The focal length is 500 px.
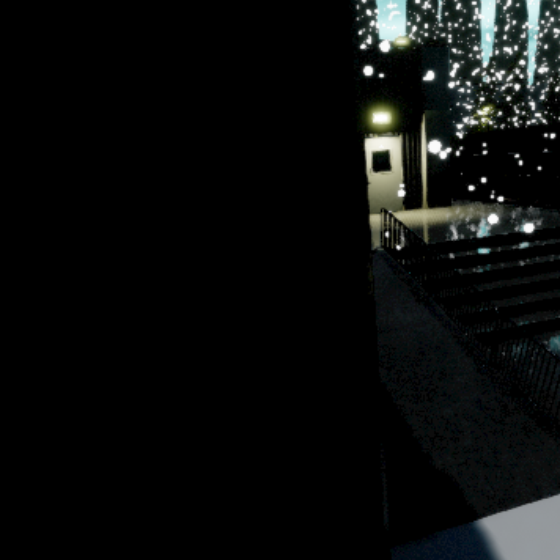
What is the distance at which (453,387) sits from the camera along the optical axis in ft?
20.7

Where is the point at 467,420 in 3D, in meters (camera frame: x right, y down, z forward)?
(2.31, 1.71, 5.70)

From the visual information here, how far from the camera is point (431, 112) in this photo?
16782 mm

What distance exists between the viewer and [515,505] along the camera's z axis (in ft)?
14.8

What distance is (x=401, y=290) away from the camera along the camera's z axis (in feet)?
29.3

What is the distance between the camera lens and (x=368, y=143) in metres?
16.9

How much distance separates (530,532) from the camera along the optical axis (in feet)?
13.2

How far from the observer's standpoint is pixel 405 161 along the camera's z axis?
1717 centimetres

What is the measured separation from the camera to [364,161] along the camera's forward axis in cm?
251

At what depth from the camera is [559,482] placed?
4702 millimetres
